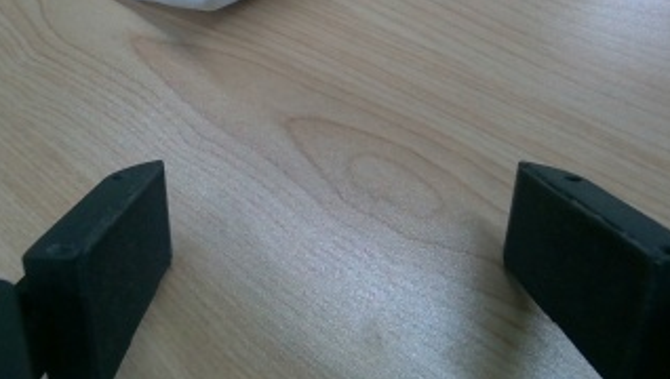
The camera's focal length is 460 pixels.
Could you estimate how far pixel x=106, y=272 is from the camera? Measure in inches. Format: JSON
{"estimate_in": 2.5}
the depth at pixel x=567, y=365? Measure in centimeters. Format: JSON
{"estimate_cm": 9.8}
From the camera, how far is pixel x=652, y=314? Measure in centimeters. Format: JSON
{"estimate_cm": 6.5}
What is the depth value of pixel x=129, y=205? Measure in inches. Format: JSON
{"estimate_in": 2.8}
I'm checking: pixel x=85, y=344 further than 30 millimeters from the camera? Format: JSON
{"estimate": true}
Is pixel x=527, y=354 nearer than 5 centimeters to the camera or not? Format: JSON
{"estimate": false}
